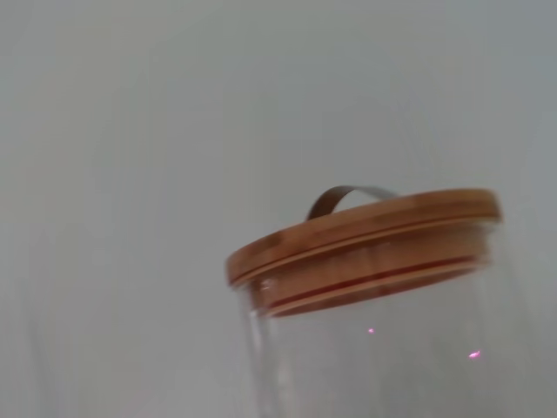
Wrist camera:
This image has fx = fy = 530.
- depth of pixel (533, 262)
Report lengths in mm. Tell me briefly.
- Around 324 millimetres.
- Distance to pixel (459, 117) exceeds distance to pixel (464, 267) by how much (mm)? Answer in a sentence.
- Pixel (459, 117) is farther by 86 millimetres.
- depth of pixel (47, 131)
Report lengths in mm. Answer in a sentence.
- I'd say 649 millimetres.
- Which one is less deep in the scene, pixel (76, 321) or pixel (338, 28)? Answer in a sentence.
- It looks like pixel (338, 28) is nearer.
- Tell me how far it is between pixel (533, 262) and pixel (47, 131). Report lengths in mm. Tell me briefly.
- ~562 millimetres
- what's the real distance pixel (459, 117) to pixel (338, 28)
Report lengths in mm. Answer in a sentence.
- That's roughly 106 millimetres.
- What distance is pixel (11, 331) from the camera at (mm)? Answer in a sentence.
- I'd say 725 millimetres.
